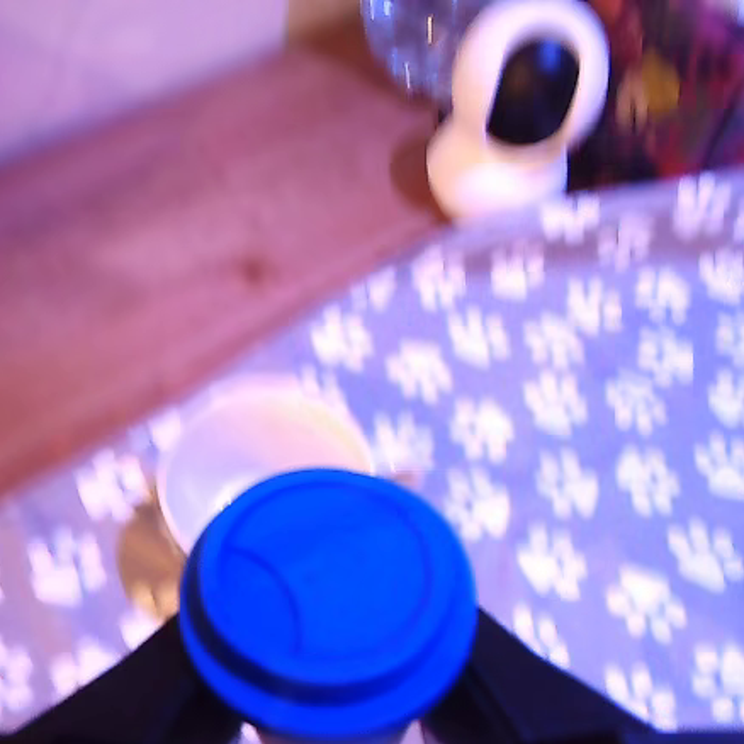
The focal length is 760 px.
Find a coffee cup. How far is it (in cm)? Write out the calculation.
Position in the image: (328, 598)
Endpoints: (227, 506), (428, 708)
Span in pixels = √((428 − 227)² + (708 − 506)²) = 285 px
True span ≈ 3.2 cm
Distance from the camera = focal length × true span ÷ span in pixels = 760 × 3.2 ÷ 285 = 8.5 cm
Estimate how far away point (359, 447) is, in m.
0.30
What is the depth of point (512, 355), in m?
0.41
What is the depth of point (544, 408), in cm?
39.9
